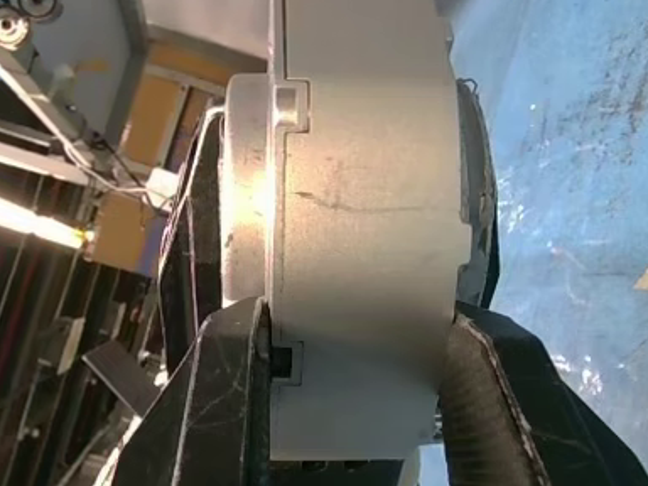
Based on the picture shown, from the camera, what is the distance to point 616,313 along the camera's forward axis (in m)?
0.255

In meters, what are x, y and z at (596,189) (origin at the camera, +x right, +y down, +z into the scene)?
(0.118, -0.023, 0.297)

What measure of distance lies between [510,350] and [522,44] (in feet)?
1.507

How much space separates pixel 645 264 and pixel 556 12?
0.841 feet

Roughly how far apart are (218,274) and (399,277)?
0.040 m

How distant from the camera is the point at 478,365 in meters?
0.082

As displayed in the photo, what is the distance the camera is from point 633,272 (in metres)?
0.253

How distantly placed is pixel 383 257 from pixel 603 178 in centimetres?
23.6

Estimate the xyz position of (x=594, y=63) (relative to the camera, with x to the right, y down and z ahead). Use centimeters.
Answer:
(13.9, -9.3, 35.4)

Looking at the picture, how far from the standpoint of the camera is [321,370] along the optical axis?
94 millimetres

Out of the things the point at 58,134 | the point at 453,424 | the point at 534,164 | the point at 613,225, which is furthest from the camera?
the point at 58,134

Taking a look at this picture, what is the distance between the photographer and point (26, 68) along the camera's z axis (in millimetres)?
617

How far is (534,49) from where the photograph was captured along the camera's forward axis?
0.468 metres

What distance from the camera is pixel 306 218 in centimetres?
8.8

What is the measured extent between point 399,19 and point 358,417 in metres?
0.060

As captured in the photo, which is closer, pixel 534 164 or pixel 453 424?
pixel 453 424

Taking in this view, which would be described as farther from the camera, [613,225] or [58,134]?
[58,134]

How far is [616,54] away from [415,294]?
290 millimetres

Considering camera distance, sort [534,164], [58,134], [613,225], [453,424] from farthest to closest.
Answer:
[58,134] > [534,164] > [613,225] > [453,424]

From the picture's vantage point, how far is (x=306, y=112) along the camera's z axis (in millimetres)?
90

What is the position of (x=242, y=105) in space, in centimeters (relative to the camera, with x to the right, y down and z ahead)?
(-1.3, -2.1, 10.3)

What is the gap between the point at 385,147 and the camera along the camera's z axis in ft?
0.297
